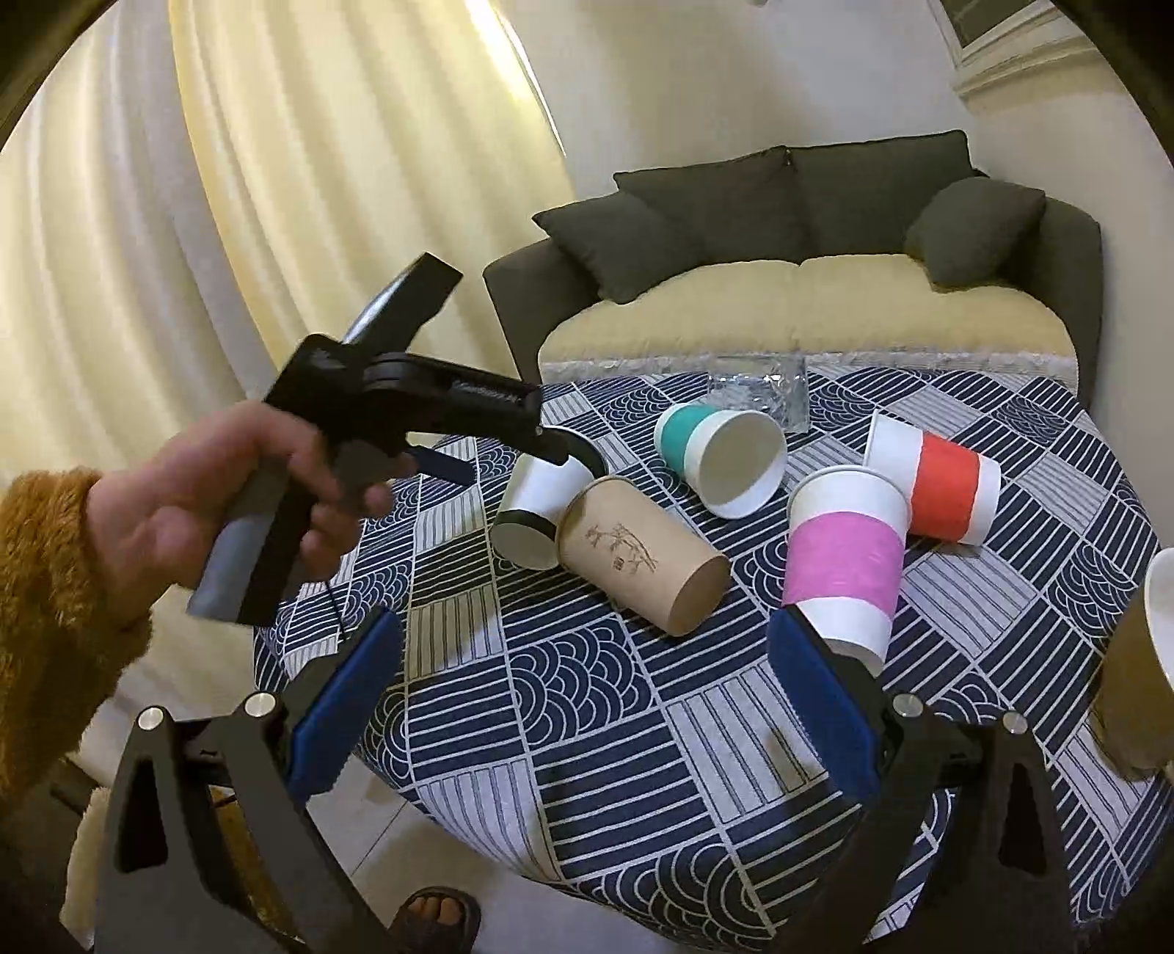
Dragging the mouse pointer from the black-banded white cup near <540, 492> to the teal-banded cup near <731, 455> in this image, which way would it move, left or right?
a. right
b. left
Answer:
a
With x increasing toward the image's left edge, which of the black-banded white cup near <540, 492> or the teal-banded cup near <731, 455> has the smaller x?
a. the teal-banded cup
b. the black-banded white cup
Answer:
a
